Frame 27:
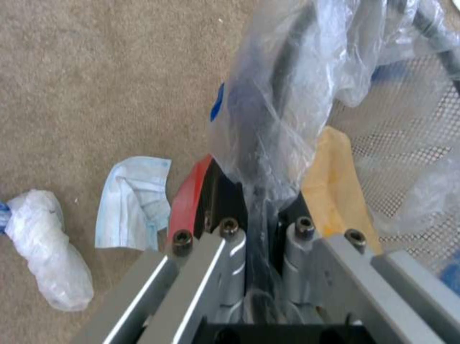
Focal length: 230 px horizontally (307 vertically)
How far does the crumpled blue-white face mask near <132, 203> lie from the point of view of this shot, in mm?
351 mm
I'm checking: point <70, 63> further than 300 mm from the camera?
yes
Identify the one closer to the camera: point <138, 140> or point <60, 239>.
point <60, 239>
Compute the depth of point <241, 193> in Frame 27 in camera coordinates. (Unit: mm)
109 mm
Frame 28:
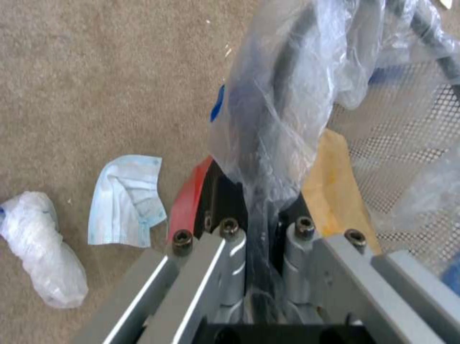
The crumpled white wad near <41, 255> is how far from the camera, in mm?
296 mm
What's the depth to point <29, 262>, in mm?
296 mm
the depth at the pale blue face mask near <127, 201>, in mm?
363 mm
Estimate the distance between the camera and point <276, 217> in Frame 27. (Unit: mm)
102 mm
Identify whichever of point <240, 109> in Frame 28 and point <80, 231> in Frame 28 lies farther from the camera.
point <80, 231> in Frame 28
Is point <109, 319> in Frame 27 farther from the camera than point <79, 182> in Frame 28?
no
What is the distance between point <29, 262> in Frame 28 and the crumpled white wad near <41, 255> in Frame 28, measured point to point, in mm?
17 mm
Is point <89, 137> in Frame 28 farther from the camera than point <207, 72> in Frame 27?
no
